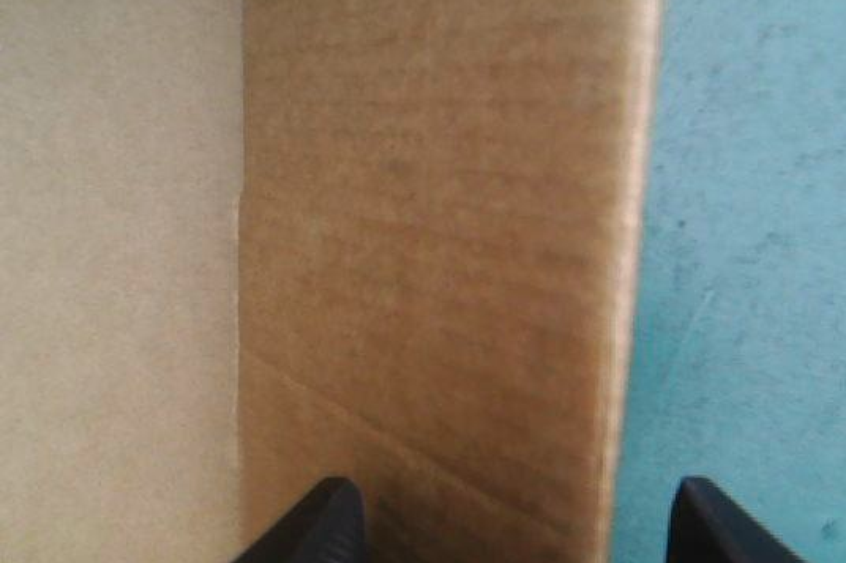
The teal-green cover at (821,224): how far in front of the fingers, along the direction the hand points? 0.082 m
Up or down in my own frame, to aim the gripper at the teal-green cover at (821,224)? up
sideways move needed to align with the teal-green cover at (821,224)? 0.074 m to the right
